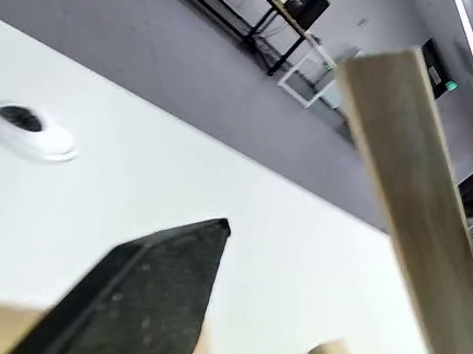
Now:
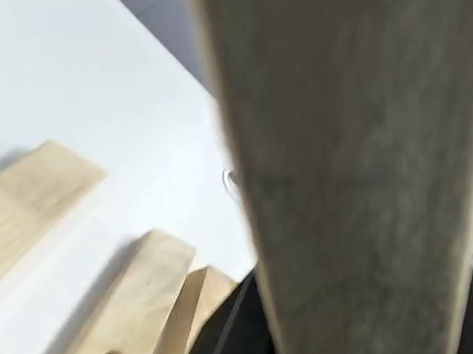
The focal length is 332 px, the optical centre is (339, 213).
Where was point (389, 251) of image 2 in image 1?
moved
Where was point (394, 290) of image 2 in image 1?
moved
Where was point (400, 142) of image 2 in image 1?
moved
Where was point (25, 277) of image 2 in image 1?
out of view
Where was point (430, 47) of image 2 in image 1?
moved
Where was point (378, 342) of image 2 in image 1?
moved
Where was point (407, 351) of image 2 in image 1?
moved
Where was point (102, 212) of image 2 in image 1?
out of view
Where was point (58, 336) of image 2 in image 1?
out of view
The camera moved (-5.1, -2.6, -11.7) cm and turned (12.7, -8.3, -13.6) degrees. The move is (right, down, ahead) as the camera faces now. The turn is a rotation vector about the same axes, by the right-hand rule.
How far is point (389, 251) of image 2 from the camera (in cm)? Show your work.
Same point in image 1: it moved, so can't triangulate
Estimated depth ~ 5.1 cm
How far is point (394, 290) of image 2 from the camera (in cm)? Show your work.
Same point in image 1: it moved, so can't triangulate
Estimated depth ~ 5.3 cm
